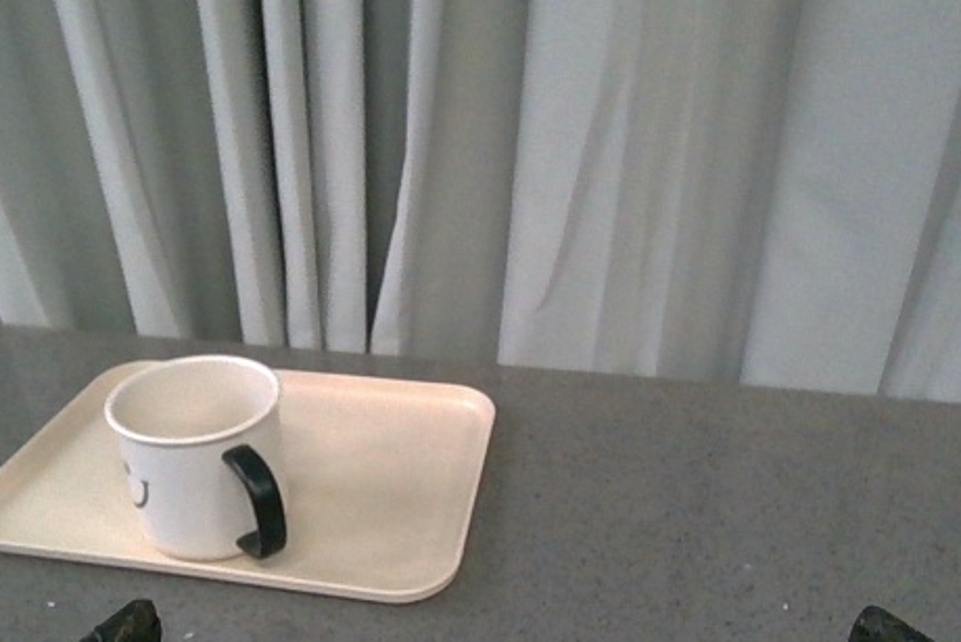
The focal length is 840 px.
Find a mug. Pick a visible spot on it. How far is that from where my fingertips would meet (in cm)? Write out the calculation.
Where the fingertips would meet: pixel (502, 629), depth: about 10.0 cm
Mug: pixel (216, 500), depth: about 44.9 cm
Ahead = object depth - fingertip depth = 44.9 - 10.0 = 34.9 cm
Right of the fingertips: about -12.7 cm
Down from the fingertips: about 0.9 cm
Distance = sqrt(ahead^2 + right^2 + down^2) = sqrt(34.9^2 + (-12.7)^2 + 0.9^2) = 37.1 cm
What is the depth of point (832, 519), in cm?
51.0
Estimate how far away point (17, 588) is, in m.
0.461
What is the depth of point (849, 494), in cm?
53.3
